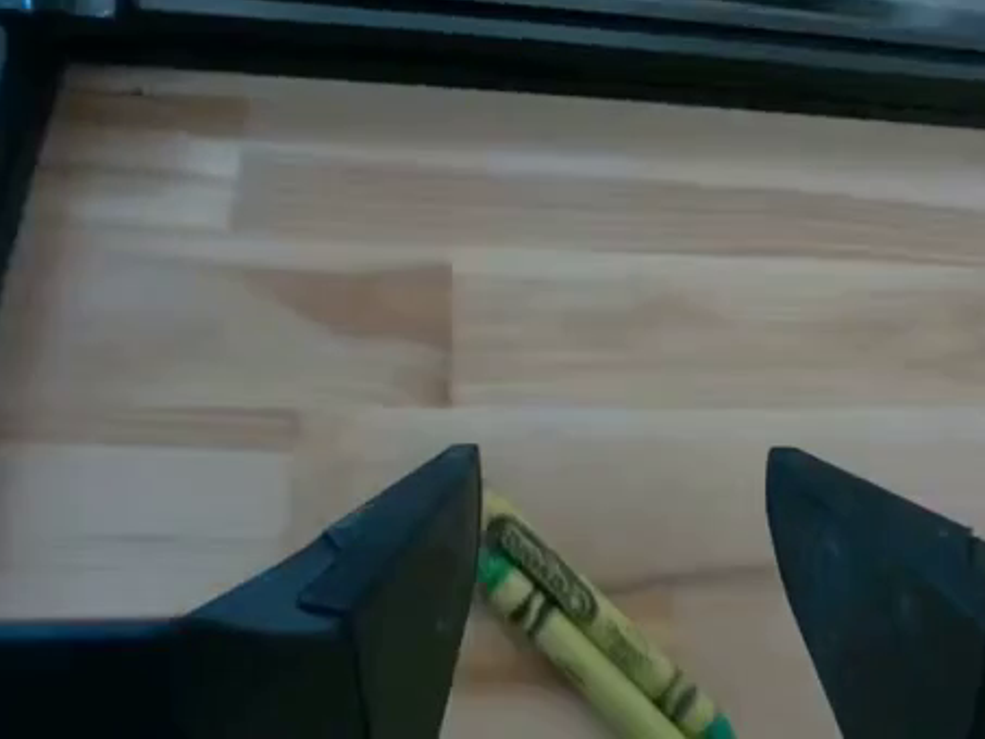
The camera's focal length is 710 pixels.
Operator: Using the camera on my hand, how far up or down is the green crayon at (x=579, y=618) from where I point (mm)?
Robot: Down 47 mm.
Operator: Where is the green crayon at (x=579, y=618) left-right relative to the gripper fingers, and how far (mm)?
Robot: Left 7 mm.
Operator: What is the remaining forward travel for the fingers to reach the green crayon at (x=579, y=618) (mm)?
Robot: About 24 mm.
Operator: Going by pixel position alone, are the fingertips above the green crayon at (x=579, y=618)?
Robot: Yes.
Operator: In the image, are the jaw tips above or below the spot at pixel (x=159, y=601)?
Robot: Above.
